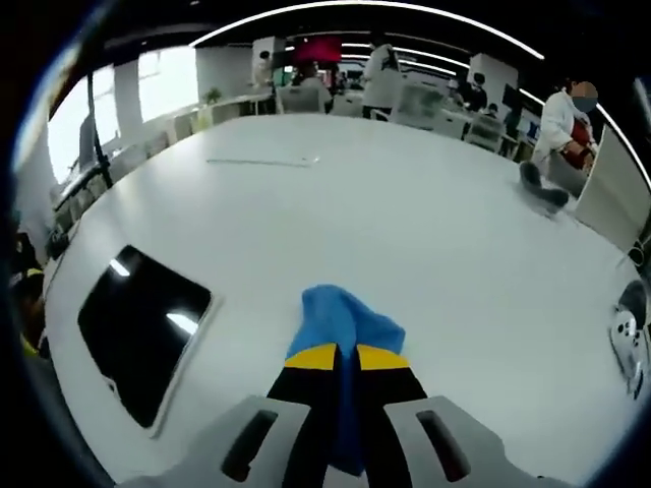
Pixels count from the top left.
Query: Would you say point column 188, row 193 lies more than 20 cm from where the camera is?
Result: yes
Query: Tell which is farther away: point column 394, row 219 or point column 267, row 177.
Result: point column 267, row 177
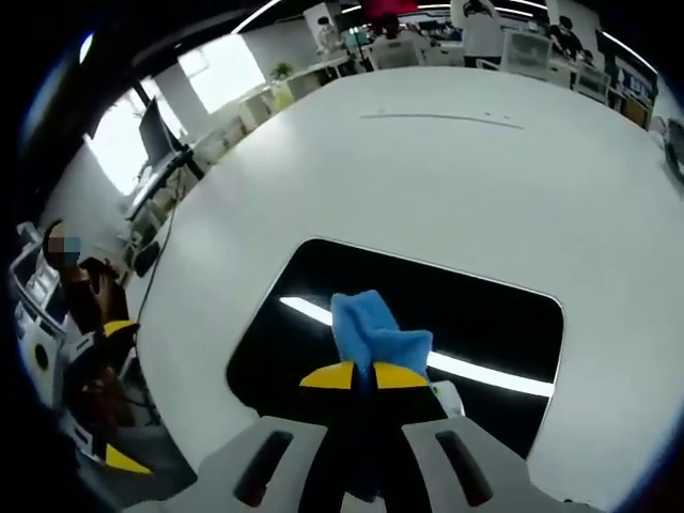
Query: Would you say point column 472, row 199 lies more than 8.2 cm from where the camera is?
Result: yes
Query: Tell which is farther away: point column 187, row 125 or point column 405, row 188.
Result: point column 187, row 125
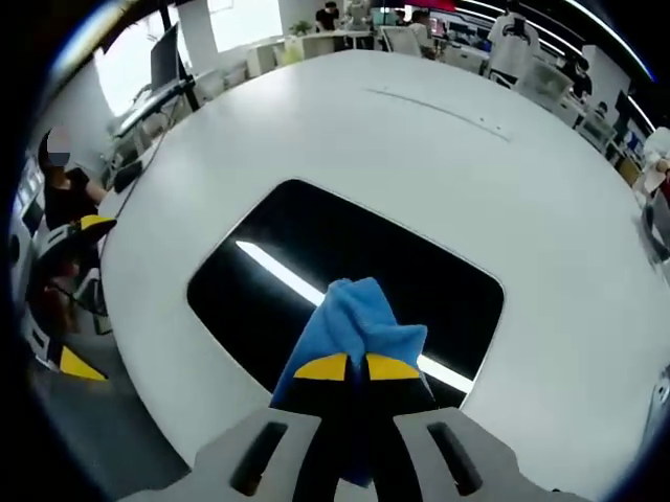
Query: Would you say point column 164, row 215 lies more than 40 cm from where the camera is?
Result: no
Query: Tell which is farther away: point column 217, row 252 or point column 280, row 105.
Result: point column 280, row 105
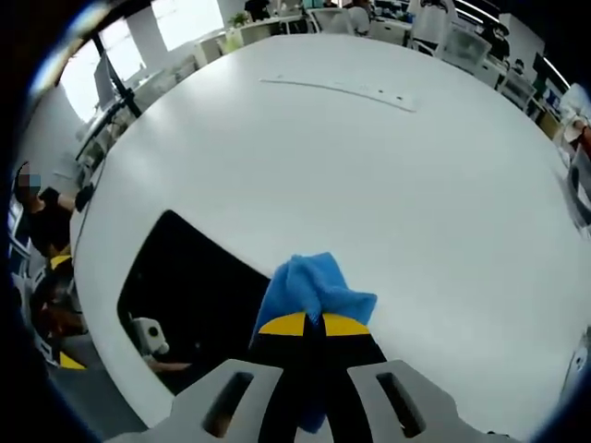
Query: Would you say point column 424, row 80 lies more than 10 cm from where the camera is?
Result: yes
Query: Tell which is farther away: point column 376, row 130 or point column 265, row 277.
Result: point column 376, row 130
